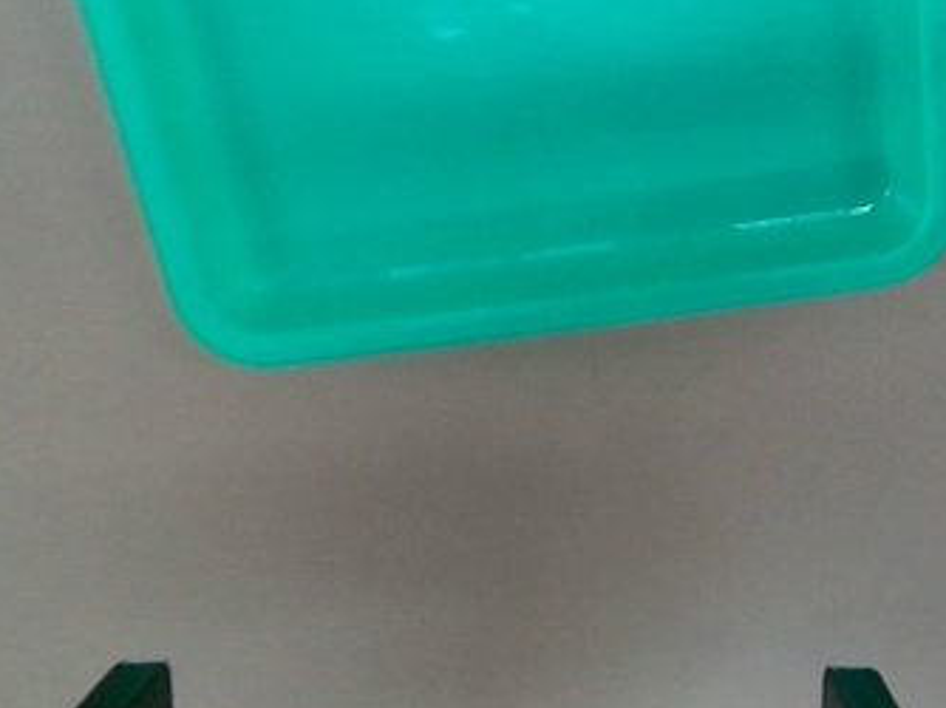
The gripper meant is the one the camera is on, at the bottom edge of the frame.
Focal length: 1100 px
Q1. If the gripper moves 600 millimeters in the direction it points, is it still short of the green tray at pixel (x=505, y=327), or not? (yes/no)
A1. no

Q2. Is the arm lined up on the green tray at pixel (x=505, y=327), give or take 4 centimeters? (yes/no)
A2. yes

